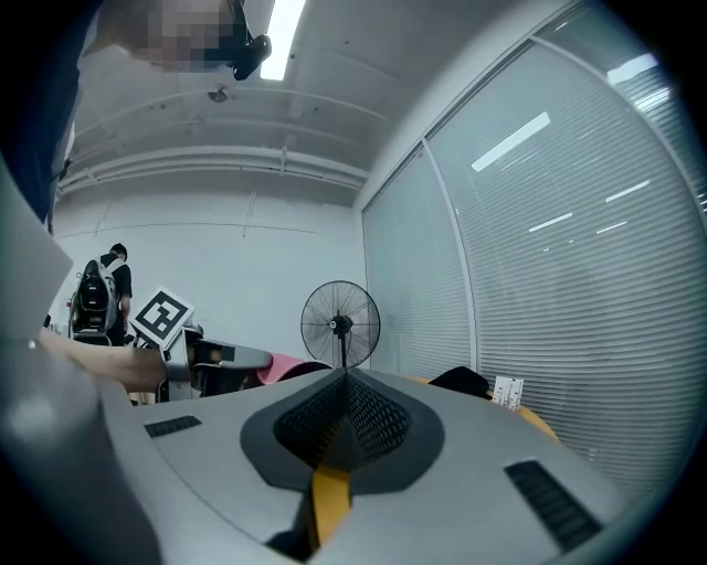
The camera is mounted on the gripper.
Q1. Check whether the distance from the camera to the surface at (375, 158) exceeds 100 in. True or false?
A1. False

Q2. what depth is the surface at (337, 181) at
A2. About 1716 mm

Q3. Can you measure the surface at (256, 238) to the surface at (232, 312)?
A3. About 778 mm

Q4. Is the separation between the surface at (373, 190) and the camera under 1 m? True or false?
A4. False

